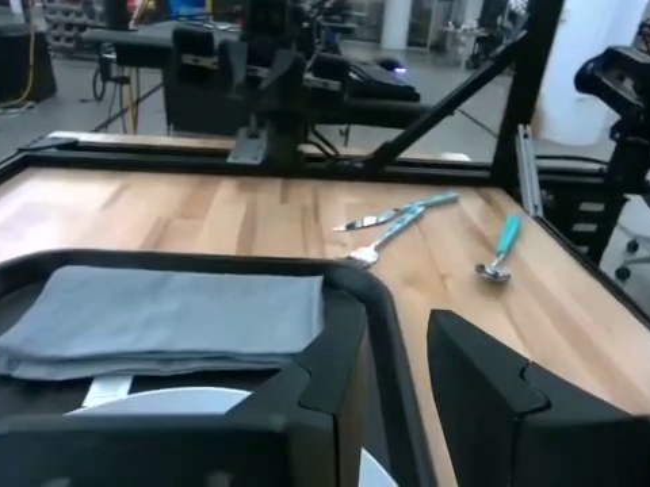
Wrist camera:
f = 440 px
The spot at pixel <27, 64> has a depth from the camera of three thousand four hundred eighty-three millimetres.
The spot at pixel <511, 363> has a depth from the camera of seventy-one millimetres.
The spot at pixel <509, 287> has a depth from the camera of four hundred sixty-one millimetres.
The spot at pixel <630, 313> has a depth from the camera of four hundred twenty-six millimetres.
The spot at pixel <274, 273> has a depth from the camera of four hundred forty-four millimetres.
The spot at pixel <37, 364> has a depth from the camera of three hundred twenty-seven millimetres.
